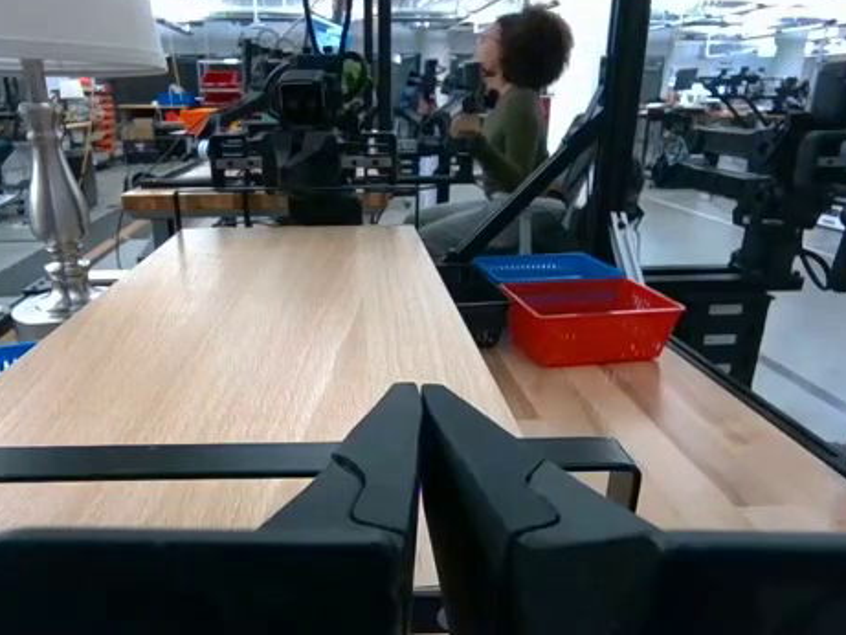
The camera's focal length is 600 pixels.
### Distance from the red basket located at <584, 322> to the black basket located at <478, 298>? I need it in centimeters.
15.9 centimeters

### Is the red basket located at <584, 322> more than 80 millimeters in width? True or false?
true

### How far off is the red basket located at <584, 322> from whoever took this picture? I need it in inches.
22.4 inches

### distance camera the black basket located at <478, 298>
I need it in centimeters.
70.4 centimeters

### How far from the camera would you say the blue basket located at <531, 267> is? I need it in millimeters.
738 millimeters

